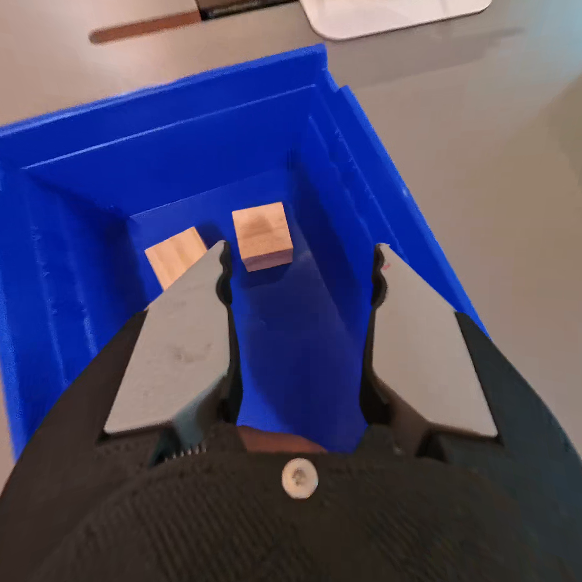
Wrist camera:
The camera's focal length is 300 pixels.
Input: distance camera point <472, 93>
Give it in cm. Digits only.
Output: 29.6
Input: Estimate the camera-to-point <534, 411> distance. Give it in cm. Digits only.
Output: 6.4
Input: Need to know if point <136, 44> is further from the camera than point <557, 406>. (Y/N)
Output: Y
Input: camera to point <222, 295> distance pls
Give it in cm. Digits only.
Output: 10.3
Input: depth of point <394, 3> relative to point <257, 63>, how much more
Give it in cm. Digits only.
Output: 13.6
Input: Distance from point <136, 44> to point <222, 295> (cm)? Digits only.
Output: 35.2
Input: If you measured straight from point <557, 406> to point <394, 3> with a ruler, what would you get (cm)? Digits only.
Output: 44.0
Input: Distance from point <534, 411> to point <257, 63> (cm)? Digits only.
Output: 21.6
